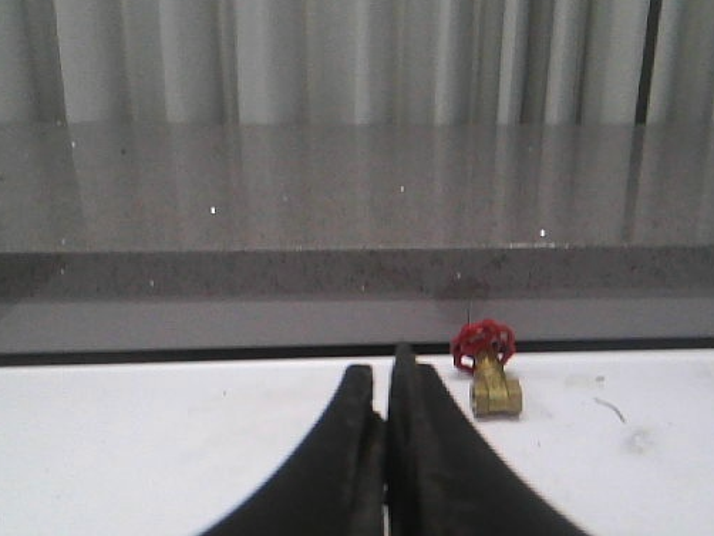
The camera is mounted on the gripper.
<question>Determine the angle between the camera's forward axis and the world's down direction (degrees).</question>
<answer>70</answer>
